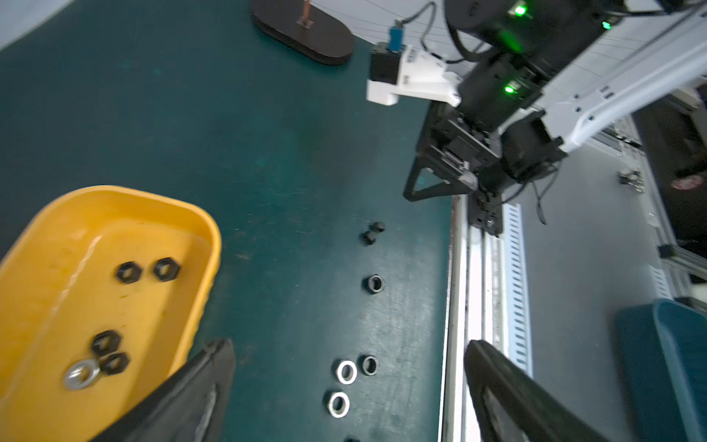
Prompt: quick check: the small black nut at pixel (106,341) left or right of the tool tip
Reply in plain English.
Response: With the gripper as reference, the small black nut at pixel (106,341) sits to the left.

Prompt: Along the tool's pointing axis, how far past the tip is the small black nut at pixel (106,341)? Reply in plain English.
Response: The axial distance from the jaws to the small black nut at pixel (106,341) is 4.4 inches.

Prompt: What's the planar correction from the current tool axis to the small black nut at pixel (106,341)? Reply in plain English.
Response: The alignment correction needed for the small black nut at pixel (106,341) in the end effector's frame is 10.0 inches to the left and 5.6 inches down.

